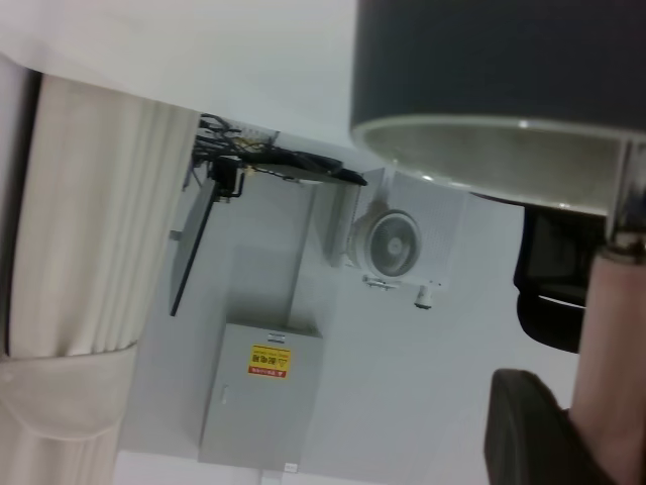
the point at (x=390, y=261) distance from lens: 82.7 inches
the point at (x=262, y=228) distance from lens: 109.8 inches
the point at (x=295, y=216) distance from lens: 110.4 inches
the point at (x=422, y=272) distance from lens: 102.4 inches
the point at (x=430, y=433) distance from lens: 115.1 inches
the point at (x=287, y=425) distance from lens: 109.3 inches
